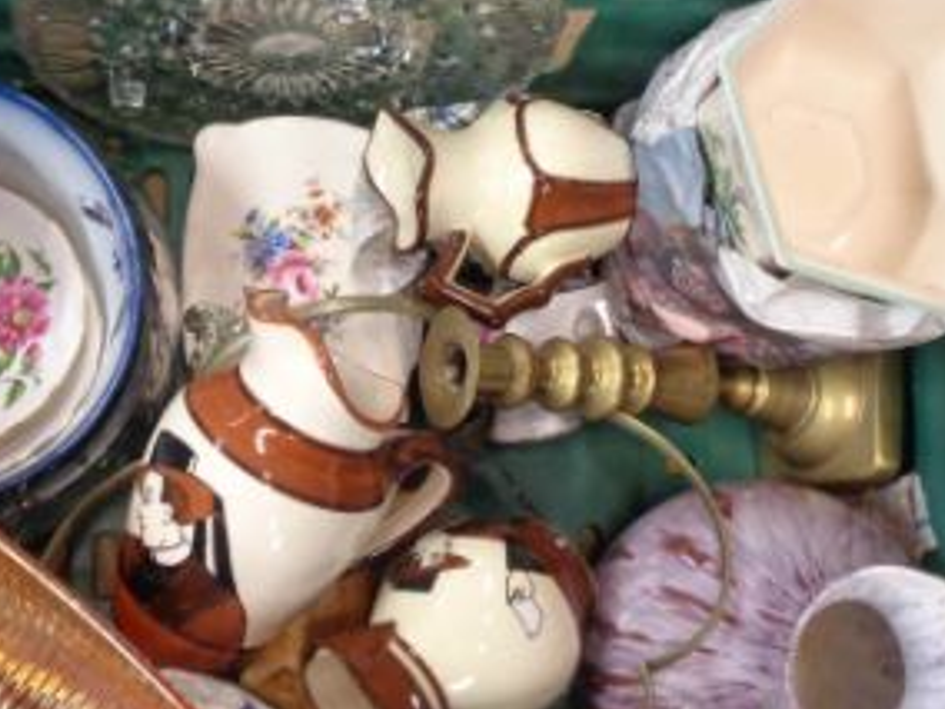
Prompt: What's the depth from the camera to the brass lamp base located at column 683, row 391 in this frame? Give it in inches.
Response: 39.9

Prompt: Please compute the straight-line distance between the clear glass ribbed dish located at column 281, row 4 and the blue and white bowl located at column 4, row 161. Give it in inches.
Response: 5.7

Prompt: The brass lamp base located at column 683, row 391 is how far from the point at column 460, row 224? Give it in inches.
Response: 4.9

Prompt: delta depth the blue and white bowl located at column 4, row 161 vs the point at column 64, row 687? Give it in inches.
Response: 6.9

